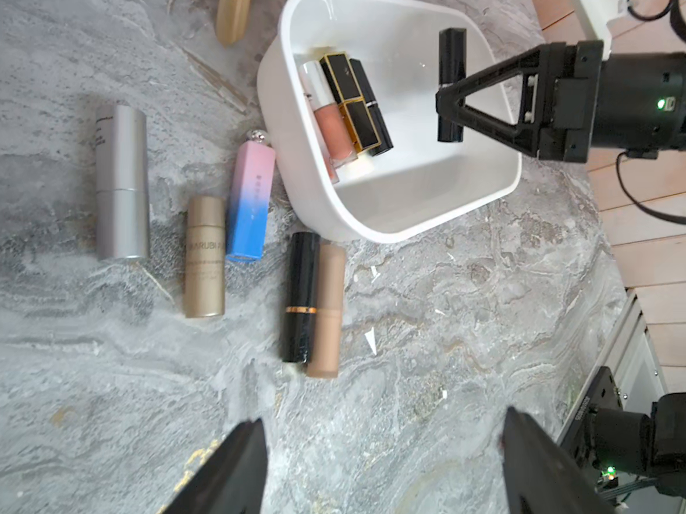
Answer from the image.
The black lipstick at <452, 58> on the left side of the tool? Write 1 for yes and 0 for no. 0
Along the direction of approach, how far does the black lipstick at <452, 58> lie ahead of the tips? The along-axis distance from the fingertips to the black lipstick at <452, 58> works out to 237 millimetres.
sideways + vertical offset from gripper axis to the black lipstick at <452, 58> Aligning the claw with the black lipstick at <452, 58> in gripper coordinates takes 50 millimetres to the right and 52 millimetres up.
